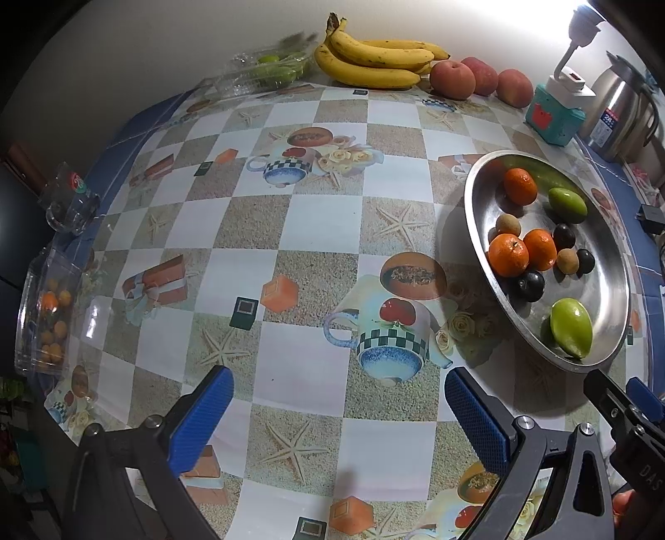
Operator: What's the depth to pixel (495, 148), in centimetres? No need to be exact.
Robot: 24 centimetres, roughly.
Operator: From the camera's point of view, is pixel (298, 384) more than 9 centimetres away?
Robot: yep
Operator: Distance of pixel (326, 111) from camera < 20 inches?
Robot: yep
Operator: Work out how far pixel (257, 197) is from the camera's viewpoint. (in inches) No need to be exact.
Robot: Maybe 9 inches.
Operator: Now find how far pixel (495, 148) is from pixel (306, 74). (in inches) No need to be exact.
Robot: Around 13 inches.
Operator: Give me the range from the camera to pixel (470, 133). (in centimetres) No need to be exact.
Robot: 25 centimetres from the camera.
